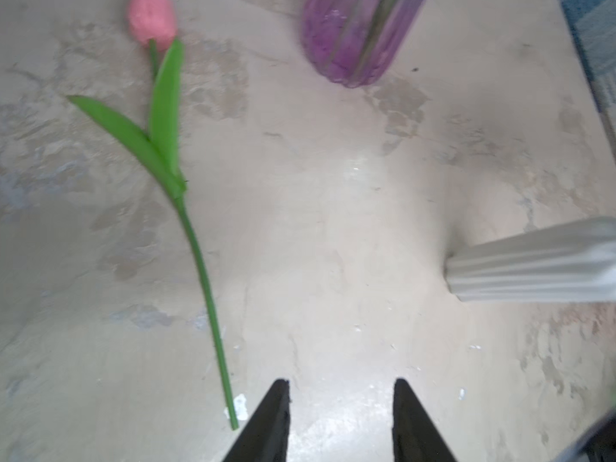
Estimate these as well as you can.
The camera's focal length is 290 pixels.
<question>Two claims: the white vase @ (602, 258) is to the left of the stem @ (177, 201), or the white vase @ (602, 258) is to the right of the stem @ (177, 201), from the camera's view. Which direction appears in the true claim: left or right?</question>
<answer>right</answer>
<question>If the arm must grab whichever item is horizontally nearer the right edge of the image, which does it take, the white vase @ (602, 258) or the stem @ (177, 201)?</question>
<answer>the white vase</answer>
